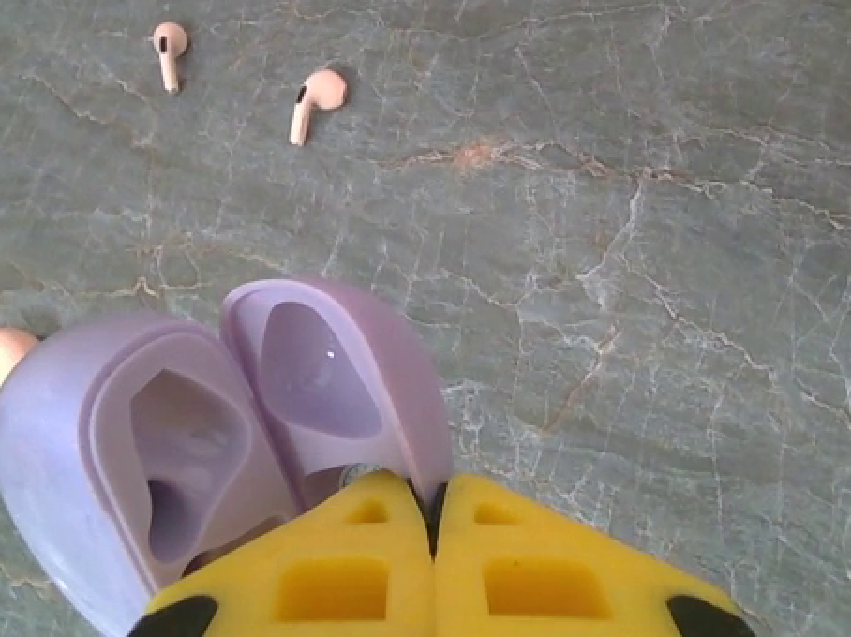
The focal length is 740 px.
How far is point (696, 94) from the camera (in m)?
0.251
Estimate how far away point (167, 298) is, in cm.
30.2
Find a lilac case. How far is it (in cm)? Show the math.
Position in the image: (158, 441)
Opposite edges: (14, 520), (417, 338)
Size in pixels = sqrt((417 - 14)^2 + (520 - 338)^2) = 442 px
Real size: about 5.2 cm
Distance = focal length * real size / size in pixels = 740 * 5.2 / 442 = 8.7 cm
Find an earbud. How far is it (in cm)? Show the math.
Position in the image: (325, 90)
Opposite edges: (291, 124), (340, 75)
Size in pixels = sqrt((340 - 291)^2 + (124 - 75)^2) = 69 px
Real size: about 2.8 cm
Distance = focal length * real size / size in pixels = 740 * 2.8 / 69 = 30.0 cm
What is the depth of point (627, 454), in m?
0.228
